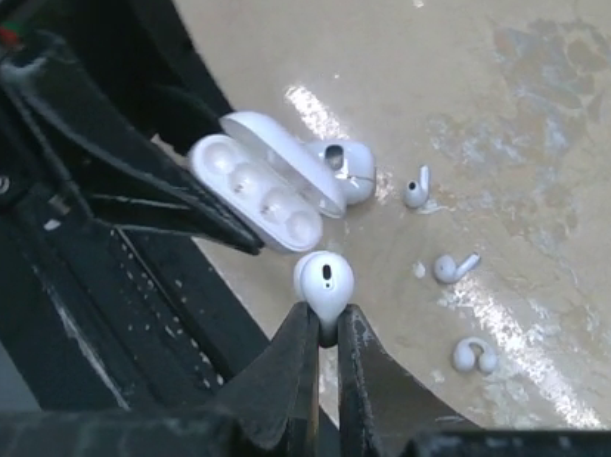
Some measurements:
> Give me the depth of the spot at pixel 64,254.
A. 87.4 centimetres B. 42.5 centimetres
B.
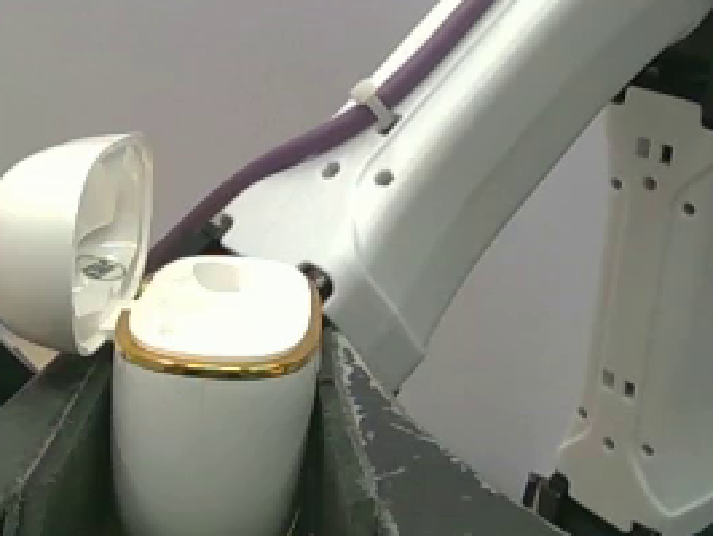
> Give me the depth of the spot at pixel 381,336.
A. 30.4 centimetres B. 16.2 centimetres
A.
